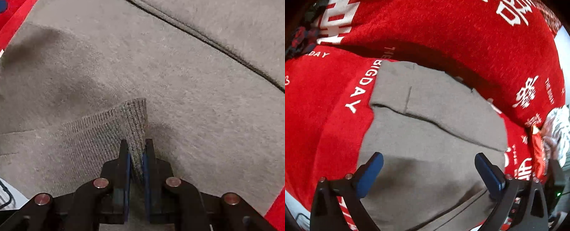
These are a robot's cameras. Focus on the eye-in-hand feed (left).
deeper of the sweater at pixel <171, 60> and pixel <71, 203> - The sweater at pixel <171, 60>
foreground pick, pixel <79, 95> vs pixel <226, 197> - Pixel <226, 197>
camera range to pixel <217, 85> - 7.6 inches
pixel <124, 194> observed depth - 3.1 inches
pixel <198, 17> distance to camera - 8.1 inches
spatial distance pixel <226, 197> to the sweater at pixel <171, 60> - 6.5 inches
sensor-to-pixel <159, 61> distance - 8.1 inches
